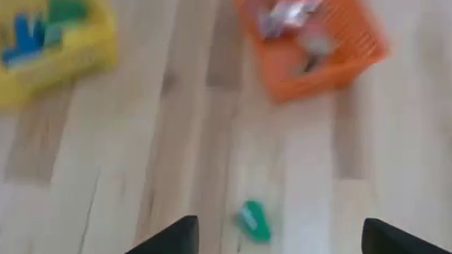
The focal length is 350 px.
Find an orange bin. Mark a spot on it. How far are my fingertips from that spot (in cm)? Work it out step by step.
Where the fingertips would meet: at (282, 230), depth ≈ 10.9 cm
Orange bin: at (349, 24), depth ≈ 34.3 cm
Forward = object depth - fingertip depth = 34.3 - 10.9 = 23.4 cm
Right of the fingertips ≈ 8.9 cm
Down from the fingertips ≈ -16.5 cm
Total distance = √(forward² + right² + down²) = √(23.4² + 8.9² + (-16.5)²) = 30.0 cm
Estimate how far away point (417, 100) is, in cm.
36.1
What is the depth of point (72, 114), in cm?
34.6
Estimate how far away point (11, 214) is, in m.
0.31
